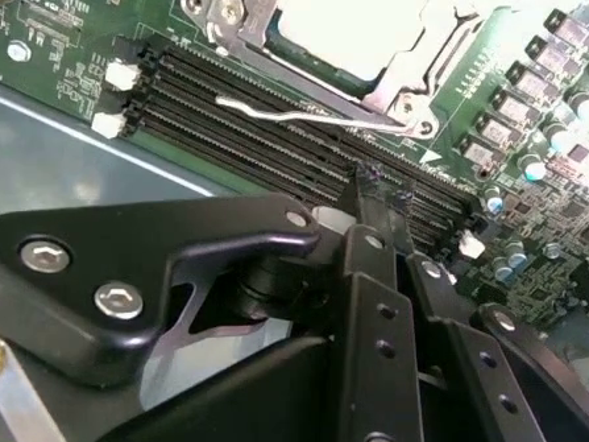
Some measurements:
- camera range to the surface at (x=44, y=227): 8.0 centimeters
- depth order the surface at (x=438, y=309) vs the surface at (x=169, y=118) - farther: the surface at (x=169, y=118)
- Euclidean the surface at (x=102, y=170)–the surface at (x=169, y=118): 3.2 centimeters
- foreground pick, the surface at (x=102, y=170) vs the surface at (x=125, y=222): the surface at (x=125, y=222)
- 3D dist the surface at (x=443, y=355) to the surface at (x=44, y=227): 6.9 centimeters
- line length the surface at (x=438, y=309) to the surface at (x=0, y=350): 7.7 centimeters
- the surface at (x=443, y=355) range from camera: 9.2 centimeters
